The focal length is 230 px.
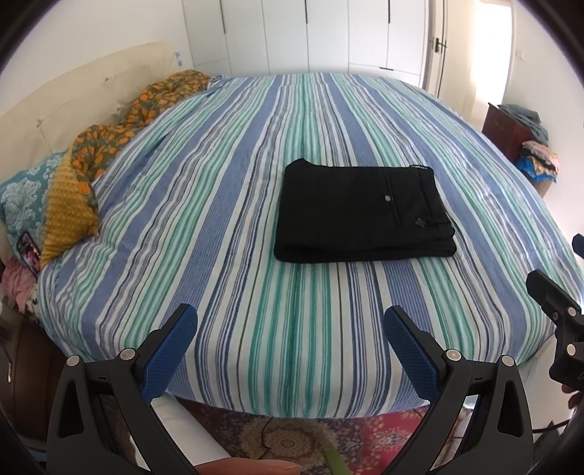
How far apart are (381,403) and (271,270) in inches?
9.46

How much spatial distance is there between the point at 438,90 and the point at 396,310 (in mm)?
3021

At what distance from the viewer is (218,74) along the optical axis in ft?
5.677

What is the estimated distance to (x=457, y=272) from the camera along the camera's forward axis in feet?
0.966

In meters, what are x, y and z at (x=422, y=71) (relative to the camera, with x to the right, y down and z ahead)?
(1.389, -1.826, 1.551)

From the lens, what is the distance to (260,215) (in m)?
0.388

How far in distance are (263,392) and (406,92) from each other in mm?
1498

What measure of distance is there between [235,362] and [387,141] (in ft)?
2.101

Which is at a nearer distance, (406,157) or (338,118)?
(406,157)

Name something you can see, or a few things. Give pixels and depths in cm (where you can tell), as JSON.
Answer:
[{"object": "black pants", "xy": [361, 212], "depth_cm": 36.5}, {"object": "patterned rug", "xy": [292, 439]}, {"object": "striped bed", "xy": [219, 219], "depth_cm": 38.7}]

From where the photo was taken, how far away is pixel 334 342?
25.0 centimetres

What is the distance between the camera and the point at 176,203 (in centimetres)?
43.2

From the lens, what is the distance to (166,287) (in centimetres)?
30.5

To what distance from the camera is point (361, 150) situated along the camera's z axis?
0.520 metres

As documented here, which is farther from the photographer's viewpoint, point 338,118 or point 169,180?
point 338,118

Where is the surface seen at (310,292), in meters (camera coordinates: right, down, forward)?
(0.025, 0.067, 0.294)

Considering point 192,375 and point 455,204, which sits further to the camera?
point 455,204

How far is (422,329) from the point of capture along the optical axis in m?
0.246
